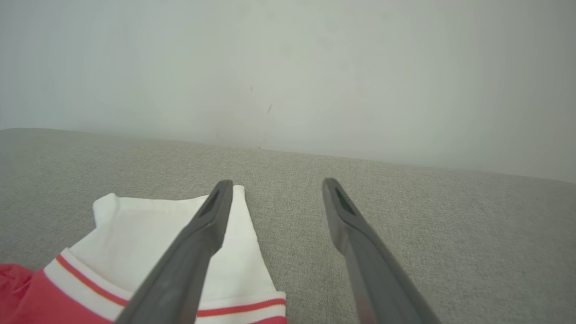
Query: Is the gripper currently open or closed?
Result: The gripper is open.
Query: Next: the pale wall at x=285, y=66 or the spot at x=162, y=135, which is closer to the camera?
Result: The pale wall at x=285, y=66
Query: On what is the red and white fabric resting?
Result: The red and white fabric is resting on a grey textured surface.
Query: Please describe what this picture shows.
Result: Two dark gripper fingers extend over a grey textured surface on which a red and white piece of fabric with stripes lies, with a pale wall in the background.
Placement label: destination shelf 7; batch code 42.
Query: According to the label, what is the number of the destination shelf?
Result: The destination shelf is number 7.
